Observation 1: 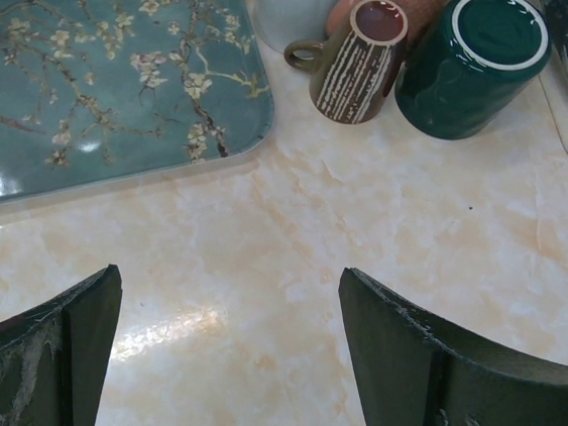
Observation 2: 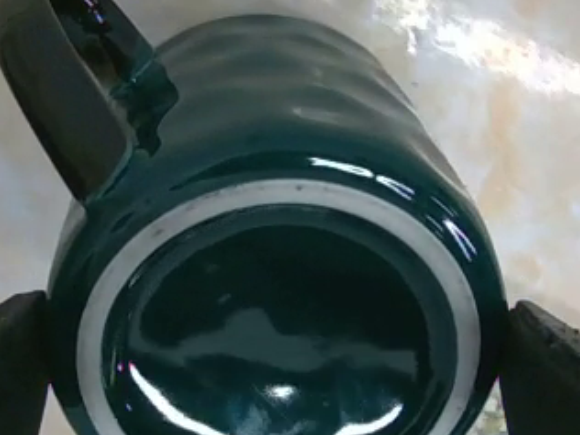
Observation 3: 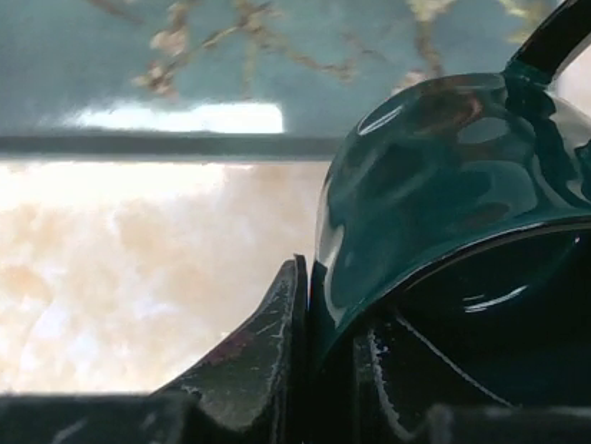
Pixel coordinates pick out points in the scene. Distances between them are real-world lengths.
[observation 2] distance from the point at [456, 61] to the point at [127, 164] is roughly 0.109 m
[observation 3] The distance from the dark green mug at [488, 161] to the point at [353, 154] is 0.039 m.
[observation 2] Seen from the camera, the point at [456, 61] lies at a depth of 0.203 m.
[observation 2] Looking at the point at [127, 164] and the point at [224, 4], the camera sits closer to the point at [127, 164].
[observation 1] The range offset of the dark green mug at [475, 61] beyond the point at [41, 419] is 0.231 m.
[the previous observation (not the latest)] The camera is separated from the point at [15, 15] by 0.134 m.
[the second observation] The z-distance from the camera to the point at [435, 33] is 0.200 m.
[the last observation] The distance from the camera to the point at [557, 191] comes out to 0.096 m.
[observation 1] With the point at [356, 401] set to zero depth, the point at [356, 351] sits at -0.184 m.
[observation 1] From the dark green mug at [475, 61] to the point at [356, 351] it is 0.260 m.
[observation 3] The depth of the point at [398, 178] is 0.117 m.
